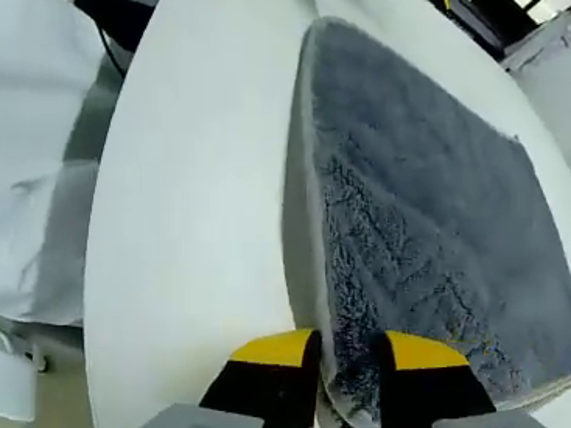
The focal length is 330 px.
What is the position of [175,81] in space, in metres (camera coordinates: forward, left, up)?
(0.157, 0.060, 0.067)

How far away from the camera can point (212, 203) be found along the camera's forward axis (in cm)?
13.8

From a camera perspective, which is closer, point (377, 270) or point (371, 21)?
point (377, 270)

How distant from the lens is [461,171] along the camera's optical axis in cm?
24.8

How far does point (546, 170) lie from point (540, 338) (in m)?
0.500

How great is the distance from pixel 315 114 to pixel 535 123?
927mm

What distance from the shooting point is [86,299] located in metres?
0.096

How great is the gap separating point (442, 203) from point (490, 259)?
6.0cm

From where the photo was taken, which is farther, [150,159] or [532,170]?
[532,170]

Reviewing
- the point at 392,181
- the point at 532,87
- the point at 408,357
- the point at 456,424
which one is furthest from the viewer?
the point at 532,87

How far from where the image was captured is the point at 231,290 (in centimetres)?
12.4

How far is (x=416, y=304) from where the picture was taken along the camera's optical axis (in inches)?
5.88

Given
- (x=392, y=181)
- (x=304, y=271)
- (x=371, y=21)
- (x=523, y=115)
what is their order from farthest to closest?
1. (x=523, y=115)
2. (x=371, y=21)
3. (x=392, y=181)
4. (x=304, y=271)

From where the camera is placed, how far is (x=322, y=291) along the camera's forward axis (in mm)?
132

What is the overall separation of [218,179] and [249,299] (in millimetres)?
54

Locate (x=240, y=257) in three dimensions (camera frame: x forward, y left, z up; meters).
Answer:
(0.132, 0.018, -0.018)

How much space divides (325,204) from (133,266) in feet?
0.298

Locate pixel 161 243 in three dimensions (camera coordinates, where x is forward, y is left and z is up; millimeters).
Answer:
(119, 47, -12)

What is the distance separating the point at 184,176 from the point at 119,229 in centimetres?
3.8

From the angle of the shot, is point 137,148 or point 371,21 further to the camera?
point 371,21

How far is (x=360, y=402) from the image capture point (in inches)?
4.37

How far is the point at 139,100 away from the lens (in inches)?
5.55

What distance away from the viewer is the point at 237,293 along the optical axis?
12.4 centimetres
